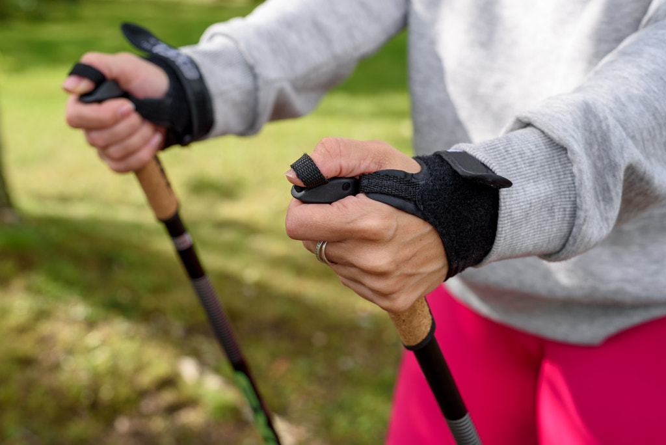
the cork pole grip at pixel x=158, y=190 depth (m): 0.69
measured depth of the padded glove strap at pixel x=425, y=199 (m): 0.46
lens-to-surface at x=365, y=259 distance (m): 0.45
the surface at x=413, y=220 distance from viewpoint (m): 0.46
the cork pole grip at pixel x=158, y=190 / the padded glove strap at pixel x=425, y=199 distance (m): 0.30
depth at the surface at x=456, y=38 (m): 0.65
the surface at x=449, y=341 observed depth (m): 0.73
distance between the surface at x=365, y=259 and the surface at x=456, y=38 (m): 0.27
